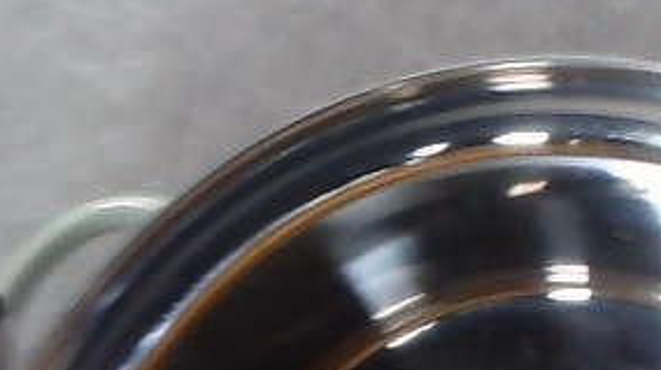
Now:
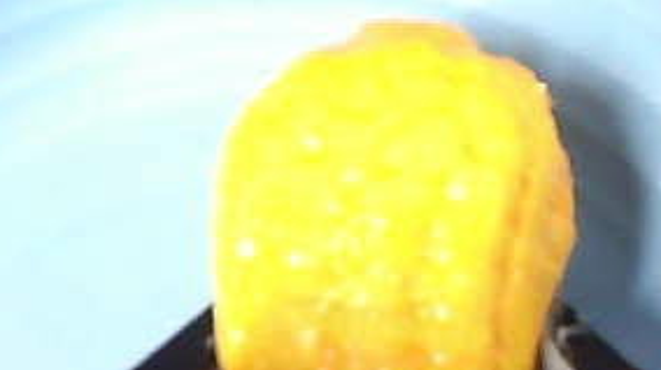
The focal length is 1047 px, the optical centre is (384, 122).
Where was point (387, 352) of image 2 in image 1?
out of view
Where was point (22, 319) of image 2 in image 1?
out of view
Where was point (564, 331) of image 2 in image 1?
on the gripper
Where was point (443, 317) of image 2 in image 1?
out of view
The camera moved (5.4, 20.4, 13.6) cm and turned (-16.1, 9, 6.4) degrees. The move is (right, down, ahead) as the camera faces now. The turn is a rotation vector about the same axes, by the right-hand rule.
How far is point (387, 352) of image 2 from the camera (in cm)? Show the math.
Same point in image 1: out of view, so can't triangulate
Estimated depth ≈ 9.9 cm
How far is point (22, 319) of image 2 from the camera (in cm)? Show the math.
Same point in image 1: out of view, so can't triangulate
Estimated depth ≈ 14.6 cm
